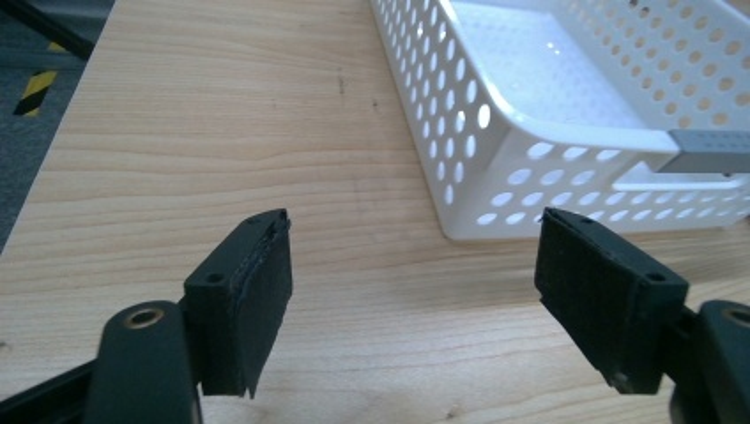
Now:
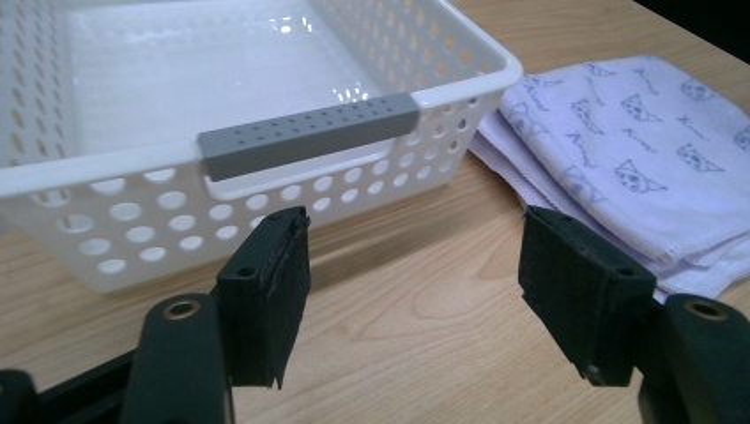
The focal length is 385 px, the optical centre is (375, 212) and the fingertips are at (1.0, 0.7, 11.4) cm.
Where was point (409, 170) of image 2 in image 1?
[720, 205]
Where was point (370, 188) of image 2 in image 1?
[682, 212]
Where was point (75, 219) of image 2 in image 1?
[520, 173]
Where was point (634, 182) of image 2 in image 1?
out of view
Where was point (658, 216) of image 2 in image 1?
out of view
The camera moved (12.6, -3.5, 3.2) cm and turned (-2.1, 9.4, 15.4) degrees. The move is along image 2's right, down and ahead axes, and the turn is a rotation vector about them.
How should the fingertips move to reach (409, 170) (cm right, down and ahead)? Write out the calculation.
In image 1: (720, 205)
Lens distortion: small
Corrected for the turn = (720, 205) rotated by (2.1, -9.4, -15.4) degrees = (608, 119)
Disparity in x = 608 − 409 = 199 px
Pixels from centre = 608 − 375 = 233 px
Depth = (focal length × move right − pixels from centre × move ahead) ÷ disparity = (385 × 12.6 − 233 × 3.2) ÷ 199 = (4851 − 745.6) ÷ 199 = 4105.4 ÷ 199 = 20.6 cm
Right of the camera = (x − centre x) × depth ÷ focal length = (409 − 375) × 20.6 ÷ 385 = 1.8 cm
Down from the camera = (y − centre y) × depth ÷ focal length = (170 − 212) × 20.6 ÷ 385 = -2.2 cm
Offset = (right, down, depth) − fingertips = (1.8, -2.2, 20.6) − (1.0, 0.7, 11.4) = (0.8, -2.9, 9.2) cm
Between the fingers? no
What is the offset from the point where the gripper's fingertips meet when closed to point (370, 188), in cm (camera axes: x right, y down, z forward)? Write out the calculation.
In image 1: (682, 212)
Lens distortion: small
Corrected for the turn = (682, 212) rotated by (2.1, -9.4, -15.4) degrees = (580, 133)
Disparity in x = 580 − 370 = 210 px
Pixels from centre = 580 − 375 = 205 px
Depth = (focal length × move right − pixels from centre × move ahead) ÷ disparity = (385 × 12.6 − 205 × 3.2) ÷ 210 = (4851 − 656) ÷ 210 = 4195 ÷ 210 = 20.0 cm
Right of the camera = (x − centre x) × depth ÷ focal length = (370 − 375) × 20.0 ÷ 385 = -0.3 cm
Down from the camera = (y − centre y) × depth ÷ focal length = (188 − 212) × 20.0 ÷ 385 = -1.2 cm
Offset = (right, down, depth) − fingertips = (-0.3, -1.2, 20.0) − (1.0, 0.7, 11.4) = (-1.3, -1.9, 8.6) cm
Between the fingers? no
